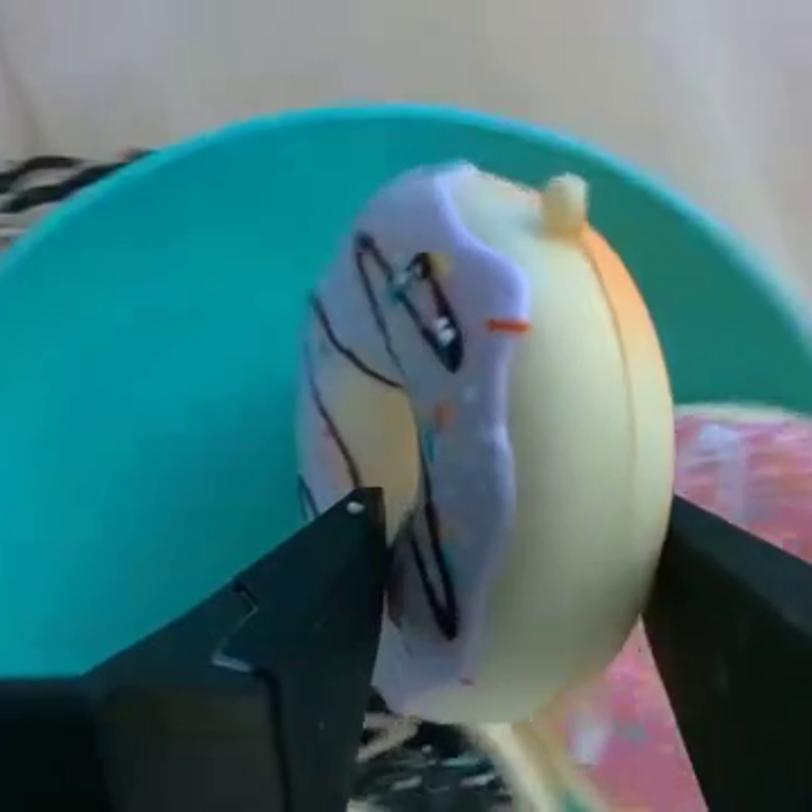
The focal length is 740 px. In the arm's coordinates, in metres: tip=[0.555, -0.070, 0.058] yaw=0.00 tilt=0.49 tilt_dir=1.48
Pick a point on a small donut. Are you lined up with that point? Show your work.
Small donut: at (486, 402)
Where the gripper would land: (524, 524)
Offset right in the image ≈ -0.008 m
Offset up in the image ≈ 0.014 m
Image right, in the arm's axes = (cos(yaw), sin(yaw)) = (cos(0.00), sin(0.00)) = (1.000, 0.000)
Image up, in the arm's axes = (-sin(yaw), cos(yaw)) = (0.000, 1.000)
Move = offset right × image right + offset up × image up = -0.008 × (1.000, 0.000) + 0.014 × (0.000, 1.000) = (-0.008, 0.014) m
New position = tip + move = (0.555, -0.070) + (-0.008, 0.014) = (0.547, -0.056) m
Length of the move = √((-0.008)² + 0.014²) = 0.016 m
Lined up (within 0.02 m)? 0.016 < 0.02, so yes
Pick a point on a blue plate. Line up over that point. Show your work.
Blue plate: at (68, 495)
Where the gripper would land: (524, 524)
Offset right in the image ≈ -0.090 m
Offset up in the image ≈ 0.004 m
Image right, in the arm's axes = (cos(yaw), sin(yaw)) = (cos(0.00), sin(0.00)) = (1.000, 0.000)
Image up, in the arm's axes = (-sin(yaw), cos(yaw)) = (0.000, 1.000)
Move = offset right × image right + offset up × image up = -0.090 × (1.000, 0.000) + 0.004 × (0.000, 1.000) = (-0.090, 0.004) m
New position = tip + move = (0.555, -0.070) + (-0.090, 0.004) = (0.465, -0.066) m
Length of the move = √((-0.090)² + 0.004²) = 0.090 m
Lined up before moving (within 0.02 m)? 0.090 ≥ 0.02, so no
